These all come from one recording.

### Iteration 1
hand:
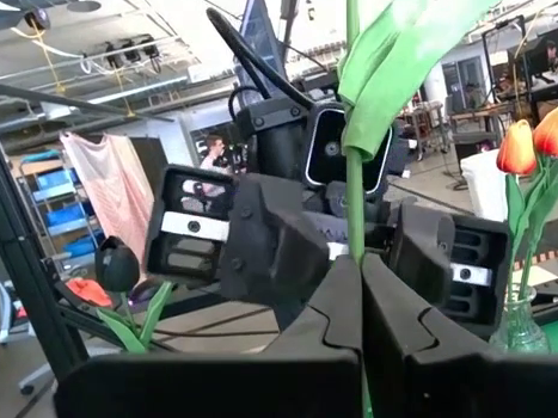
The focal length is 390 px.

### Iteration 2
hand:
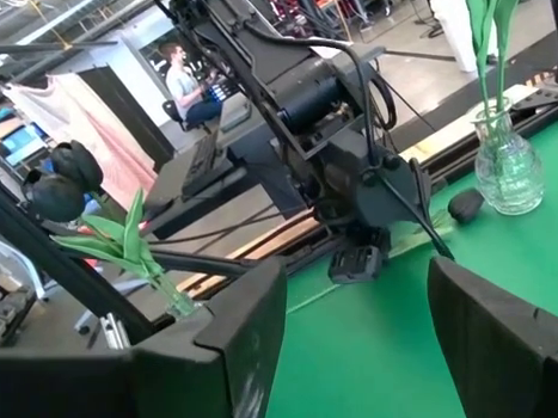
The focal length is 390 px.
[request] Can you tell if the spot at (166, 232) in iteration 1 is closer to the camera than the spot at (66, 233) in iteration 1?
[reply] Yes.
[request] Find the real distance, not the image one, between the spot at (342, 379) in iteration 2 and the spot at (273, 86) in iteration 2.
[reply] Roughly 0.3 m.
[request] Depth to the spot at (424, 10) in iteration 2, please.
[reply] Roughly 4.7 m.
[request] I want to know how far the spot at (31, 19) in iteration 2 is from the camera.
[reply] Roughly 4.2 m.
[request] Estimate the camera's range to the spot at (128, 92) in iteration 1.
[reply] Roughly 4.9 m.
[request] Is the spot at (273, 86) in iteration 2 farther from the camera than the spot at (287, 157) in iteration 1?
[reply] Yes.
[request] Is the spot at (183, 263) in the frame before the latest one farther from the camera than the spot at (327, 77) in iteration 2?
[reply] No.
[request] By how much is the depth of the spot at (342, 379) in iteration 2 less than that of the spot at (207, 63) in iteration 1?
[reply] 4.6 m.
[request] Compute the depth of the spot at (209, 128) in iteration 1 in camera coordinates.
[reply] Roughly 5.1 m.
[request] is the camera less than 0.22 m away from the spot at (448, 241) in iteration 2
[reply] No.
